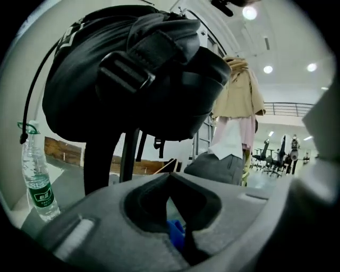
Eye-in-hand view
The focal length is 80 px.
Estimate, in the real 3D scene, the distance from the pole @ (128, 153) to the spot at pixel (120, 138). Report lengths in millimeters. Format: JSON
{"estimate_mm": 529}
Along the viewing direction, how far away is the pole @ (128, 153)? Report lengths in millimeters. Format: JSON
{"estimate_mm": 130}
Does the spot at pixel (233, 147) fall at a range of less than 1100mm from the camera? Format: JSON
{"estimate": true}
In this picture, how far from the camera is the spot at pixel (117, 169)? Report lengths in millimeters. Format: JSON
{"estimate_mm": 539}
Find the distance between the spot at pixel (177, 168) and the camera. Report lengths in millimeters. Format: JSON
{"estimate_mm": 772}
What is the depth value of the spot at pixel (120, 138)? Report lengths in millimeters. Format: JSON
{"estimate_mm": 562}
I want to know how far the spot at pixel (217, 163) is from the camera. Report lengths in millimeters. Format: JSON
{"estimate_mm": 372}
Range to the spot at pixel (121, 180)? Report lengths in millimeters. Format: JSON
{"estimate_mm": 131}
